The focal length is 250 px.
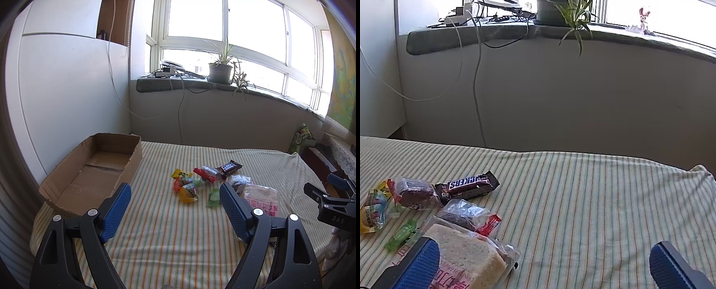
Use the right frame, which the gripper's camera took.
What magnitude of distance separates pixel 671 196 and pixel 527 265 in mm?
226

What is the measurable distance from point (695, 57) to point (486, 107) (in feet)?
2.116

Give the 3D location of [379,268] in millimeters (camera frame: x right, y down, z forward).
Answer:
(-170, 126, 206)

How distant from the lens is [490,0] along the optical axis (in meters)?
1.029

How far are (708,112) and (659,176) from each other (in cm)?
50.2

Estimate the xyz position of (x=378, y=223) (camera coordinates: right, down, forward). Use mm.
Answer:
(-193, 91, 252)

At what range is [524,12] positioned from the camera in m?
0.994

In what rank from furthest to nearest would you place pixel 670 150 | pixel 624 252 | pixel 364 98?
pixel 670 150
pixel 364 98
pixel 624 252

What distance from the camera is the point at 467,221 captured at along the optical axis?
24.7 centimetres

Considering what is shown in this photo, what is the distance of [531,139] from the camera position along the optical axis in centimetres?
78.2

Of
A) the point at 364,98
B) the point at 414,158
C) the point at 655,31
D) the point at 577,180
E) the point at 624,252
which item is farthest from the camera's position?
the point at 655,31

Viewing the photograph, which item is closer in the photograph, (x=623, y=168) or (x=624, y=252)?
(x=624, y=252)

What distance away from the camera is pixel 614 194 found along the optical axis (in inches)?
12.89

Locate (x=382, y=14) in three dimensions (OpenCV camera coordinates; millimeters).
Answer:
(-473, -411, 597)

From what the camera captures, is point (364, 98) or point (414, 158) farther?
point (364, 98)

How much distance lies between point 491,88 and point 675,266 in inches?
27.90

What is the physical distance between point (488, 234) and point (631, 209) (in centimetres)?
18.0

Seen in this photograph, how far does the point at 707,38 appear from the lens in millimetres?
1206

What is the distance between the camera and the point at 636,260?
23.1 centimetres

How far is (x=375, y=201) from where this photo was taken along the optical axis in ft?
0.899

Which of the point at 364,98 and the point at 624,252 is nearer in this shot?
the point at 624,252

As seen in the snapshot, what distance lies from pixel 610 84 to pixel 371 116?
0.708m

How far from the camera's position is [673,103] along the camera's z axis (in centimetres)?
67.9
